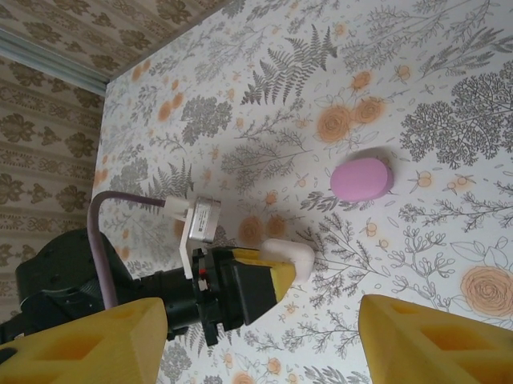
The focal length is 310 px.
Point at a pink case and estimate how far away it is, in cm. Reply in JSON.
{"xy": [362, 178], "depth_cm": 30.5}
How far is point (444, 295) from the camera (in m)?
0.268
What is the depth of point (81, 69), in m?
0.803
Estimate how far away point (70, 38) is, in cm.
70.4
